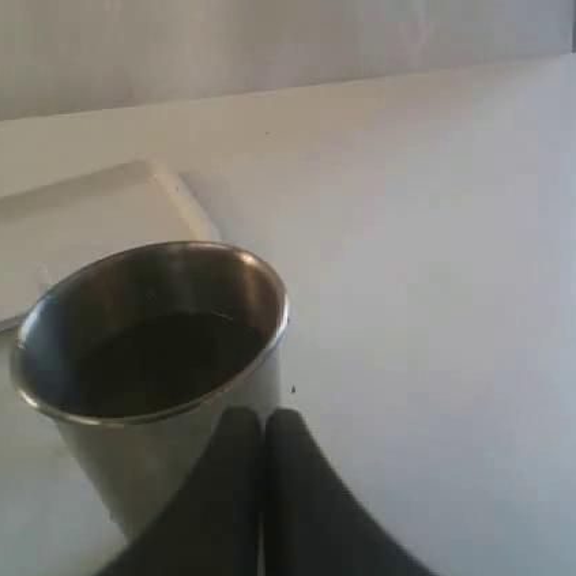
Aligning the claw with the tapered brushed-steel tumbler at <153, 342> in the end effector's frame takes 3.9 cm to the left and 3.4 cm down.
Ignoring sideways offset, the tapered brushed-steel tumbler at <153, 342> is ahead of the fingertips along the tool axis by 13.9 cm.
